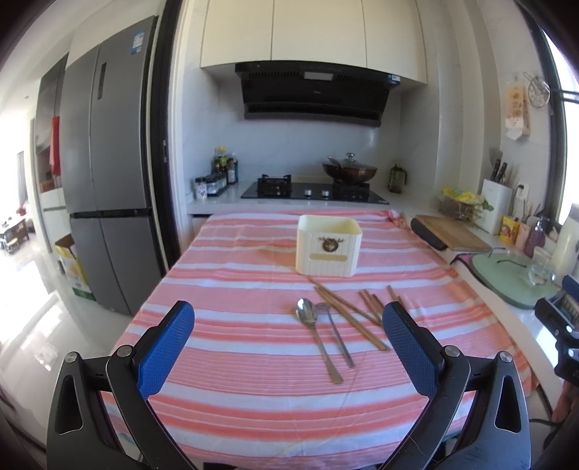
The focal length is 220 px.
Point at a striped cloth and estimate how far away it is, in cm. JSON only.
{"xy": [248, 395], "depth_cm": 26.9}
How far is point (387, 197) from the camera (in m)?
1.201
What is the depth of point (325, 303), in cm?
47.0
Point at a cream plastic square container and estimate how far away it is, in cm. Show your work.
Pixel: (328, 242)
Edges: (296, 244), (359, 248)
Apparent span = √((359 − 296)² + (248 − 244)²) = 63 px
Real span ≈ 15.7 cm
Distance = focal length × real span ÷ apparent span = 220 × 15.7 ÷ 63 = 54.8 cm
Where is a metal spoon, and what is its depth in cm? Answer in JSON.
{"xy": [304, 307], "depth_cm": 43.8}
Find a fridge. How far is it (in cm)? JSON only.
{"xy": [109, 252], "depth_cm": 104.2}
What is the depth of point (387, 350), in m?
0.345
